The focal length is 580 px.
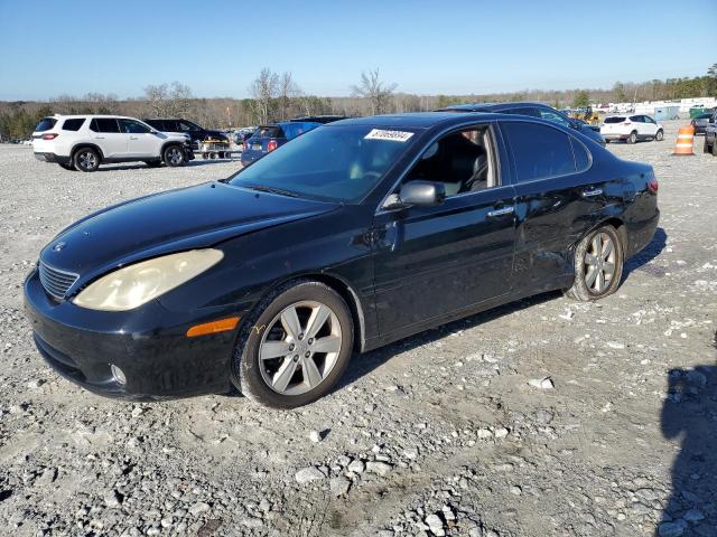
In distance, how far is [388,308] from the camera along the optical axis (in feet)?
11.5

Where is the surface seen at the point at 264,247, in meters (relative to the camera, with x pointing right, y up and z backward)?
(-0.49, 0.11, -3.04)

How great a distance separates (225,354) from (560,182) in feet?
9.69

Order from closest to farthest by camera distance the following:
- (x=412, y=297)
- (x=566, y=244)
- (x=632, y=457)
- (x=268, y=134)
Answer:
(x=632, y=457)
(x=412, y=297)
(x=566, y=244)
(x=268, y=134)

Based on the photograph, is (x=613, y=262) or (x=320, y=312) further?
(x=613, y=262)

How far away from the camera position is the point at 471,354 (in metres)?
4.01

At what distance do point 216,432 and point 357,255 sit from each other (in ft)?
4.01

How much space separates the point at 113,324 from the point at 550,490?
2.12 m

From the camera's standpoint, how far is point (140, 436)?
3.03m

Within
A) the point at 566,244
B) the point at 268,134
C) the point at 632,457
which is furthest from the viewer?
the point at 268,134

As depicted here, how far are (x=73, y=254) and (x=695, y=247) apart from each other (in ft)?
21.4

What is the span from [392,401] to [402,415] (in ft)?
0.57

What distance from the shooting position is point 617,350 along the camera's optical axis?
4.07 m

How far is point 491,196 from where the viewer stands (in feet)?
13.2

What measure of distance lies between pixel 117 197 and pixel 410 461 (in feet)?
35.4

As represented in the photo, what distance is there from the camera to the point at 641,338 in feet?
14.0

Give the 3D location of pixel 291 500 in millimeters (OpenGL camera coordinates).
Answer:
(-289, -1010, -2531)

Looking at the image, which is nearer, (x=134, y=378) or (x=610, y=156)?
(x=134, y=378)

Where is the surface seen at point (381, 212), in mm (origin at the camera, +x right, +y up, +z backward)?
(136, 335, -3449)

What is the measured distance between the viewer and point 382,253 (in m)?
3.43

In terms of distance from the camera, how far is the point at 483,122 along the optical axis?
13.8 ft

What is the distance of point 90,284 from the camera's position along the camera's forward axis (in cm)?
294

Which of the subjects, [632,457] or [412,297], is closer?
[632,457]
